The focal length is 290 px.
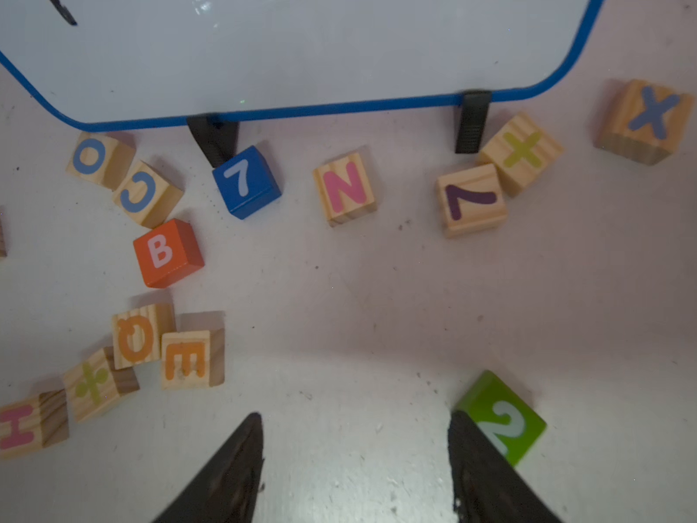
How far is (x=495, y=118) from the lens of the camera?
173 mm

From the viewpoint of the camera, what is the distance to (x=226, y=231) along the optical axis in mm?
193

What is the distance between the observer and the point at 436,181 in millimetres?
174

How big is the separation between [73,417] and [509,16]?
1.046ft

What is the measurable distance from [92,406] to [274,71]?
20.4 cm

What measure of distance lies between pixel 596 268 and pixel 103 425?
30.2 cm

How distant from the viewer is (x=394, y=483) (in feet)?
0.505

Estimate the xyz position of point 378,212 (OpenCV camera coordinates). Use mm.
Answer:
(18, -28, 177)

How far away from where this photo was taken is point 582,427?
142 millimetres

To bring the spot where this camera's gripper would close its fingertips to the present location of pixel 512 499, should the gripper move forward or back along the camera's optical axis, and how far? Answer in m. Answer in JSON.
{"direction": "back", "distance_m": 0.035}

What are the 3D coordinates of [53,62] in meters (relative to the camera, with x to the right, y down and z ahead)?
(-0.160, -0.101, 0.167)

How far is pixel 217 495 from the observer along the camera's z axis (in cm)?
6.6

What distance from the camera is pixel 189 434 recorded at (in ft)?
0.584

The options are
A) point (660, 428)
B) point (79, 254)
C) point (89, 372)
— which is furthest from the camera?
point (79, 254)

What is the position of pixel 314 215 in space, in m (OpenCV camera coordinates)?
(-0.021, -0.026, 0.184)

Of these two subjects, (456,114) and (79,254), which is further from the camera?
(79,254)

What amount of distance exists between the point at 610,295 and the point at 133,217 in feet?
0.919

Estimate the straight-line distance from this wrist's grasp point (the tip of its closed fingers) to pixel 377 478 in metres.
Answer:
0.084

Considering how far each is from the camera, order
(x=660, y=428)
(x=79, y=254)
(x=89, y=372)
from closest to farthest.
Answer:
1. (x=660, y=428)
2. (x=89, y=372)
3. (x=79, y=254)

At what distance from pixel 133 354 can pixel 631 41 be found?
339 mm

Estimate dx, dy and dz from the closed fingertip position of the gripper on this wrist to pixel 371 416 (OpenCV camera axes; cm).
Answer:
(0.7, 2.9, 6.6)

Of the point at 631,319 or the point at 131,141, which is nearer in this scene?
the point at 631,319

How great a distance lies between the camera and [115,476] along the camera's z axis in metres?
0.182

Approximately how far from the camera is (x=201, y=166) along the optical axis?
0.204 metres

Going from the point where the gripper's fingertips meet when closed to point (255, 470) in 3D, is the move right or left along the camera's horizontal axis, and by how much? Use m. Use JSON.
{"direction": "left", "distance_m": 0.033}

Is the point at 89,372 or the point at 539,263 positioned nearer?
the point at 539,263

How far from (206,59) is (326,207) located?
0.305 feet
